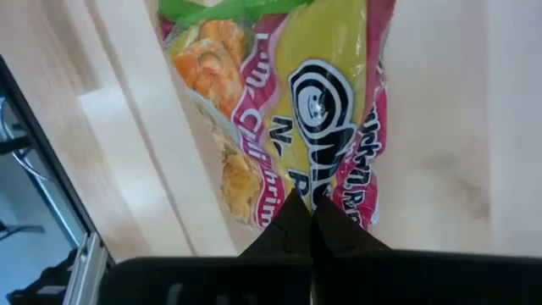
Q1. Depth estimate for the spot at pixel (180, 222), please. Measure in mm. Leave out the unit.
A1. 220

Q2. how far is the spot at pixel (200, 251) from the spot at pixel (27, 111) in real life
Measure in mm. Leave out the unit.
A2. 182

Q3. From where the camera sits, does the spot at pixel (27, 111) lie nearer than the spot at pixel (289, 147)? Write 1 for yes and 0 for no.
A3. 0

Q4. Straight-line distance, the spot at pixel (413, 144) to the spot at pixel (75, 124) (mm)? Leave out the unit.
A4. 240

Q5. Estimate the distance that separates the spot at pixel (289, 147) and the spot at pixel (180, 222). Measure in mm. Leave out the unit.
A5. 161

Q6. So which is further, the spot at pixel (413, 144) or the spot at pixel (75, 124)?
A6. spot at pixel (75, 124)

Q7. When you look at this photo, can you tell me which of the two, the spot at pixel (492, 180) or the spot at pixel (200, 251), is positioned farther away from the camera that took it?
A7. spot at pixel (200, 251)

